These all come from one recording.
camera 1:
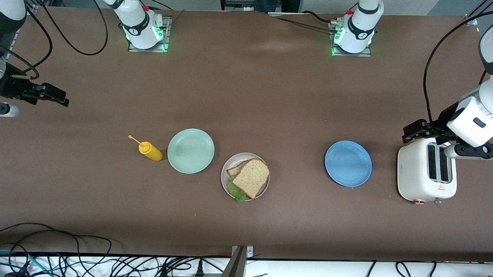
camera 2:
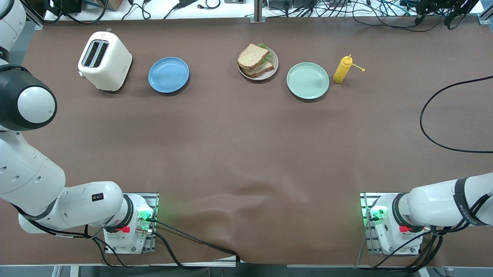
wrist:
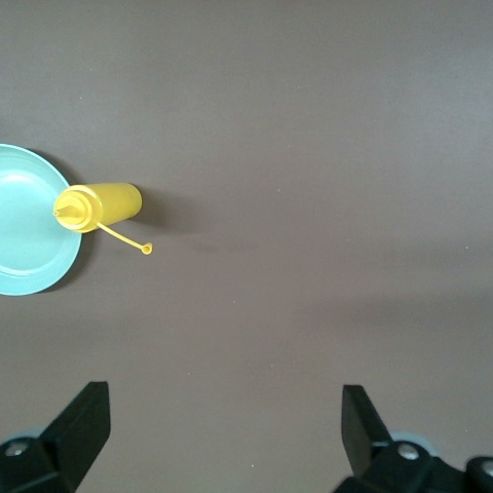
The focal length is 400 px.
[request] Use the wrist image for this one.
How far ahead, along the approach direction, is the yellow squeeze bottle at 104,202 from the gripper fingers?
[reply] Approx. 10.0in.
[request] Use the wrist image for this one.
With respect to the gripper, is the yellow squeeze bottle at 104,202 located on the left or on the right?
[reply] Left.
